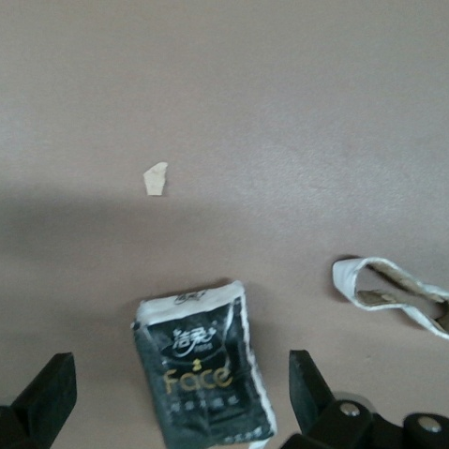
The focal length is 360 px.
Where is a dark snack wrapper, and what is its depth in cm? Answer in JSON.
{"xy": [201, 375], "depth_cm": 16.2}
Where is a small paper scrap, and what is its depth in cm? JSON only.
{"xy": [154, 178], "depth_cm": 18.8}
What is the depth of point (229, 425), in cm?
16.3
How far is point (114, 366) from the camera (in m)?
0.194
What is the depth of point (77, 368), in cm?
19.4
